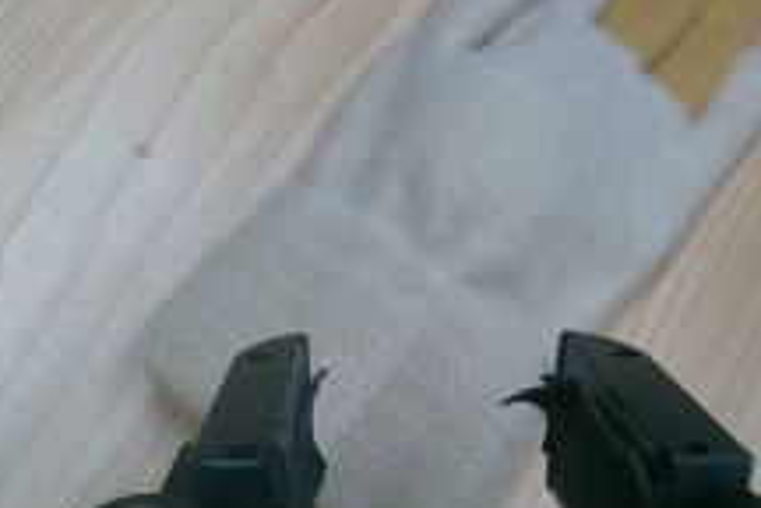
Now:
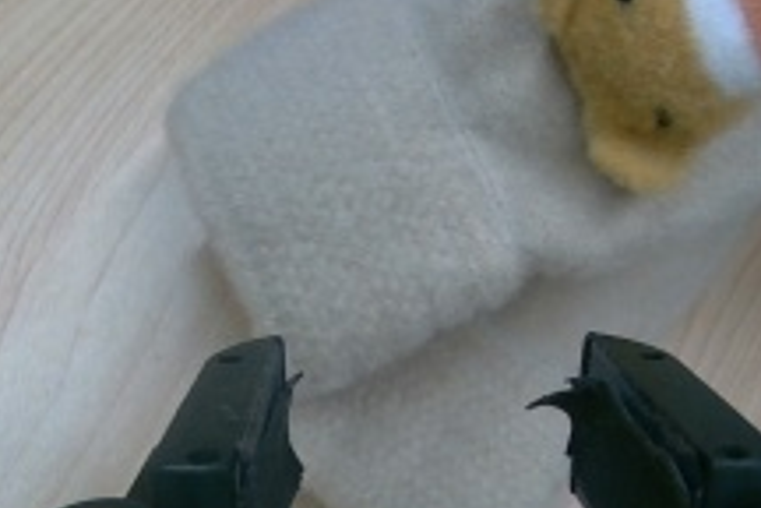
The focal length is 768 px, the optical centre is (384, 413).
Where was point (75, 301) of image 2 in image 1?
out of view
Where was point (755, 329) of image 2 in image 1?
[723, 292]
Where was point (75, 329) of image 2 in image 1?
out of view
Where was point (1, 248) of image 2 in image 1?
out of view
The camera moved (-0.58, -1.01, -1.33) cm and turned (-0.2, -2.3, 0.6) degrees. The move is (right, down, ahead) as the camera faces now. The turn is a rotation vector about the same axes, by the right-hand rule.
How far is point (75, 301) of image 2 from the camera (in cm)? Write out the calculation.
Match in image 1: out of view, so can't triangulate
Depth ≈ 17.9 cm
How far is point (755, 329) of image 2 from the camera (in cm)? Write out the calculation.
Match in image 1: (723, 292)
Lens distortion: small
Corrected for the turn = (723, 292) rotated by (0.2, 2.3, -0.6) degrees = (759, 283)
Disparity in y = 283 − 329 = -46 px
Pixels from centre = 283 − 413 = -130 px
Depth = (focal length × move down − pixels from centre × move ahead) / disparity = (768 × (-1.01) − (-130) × (-1.33)) / (-46) = (-775.68 − 172.9) / (-46) = -948.58 / (-46) = 20.6 cm
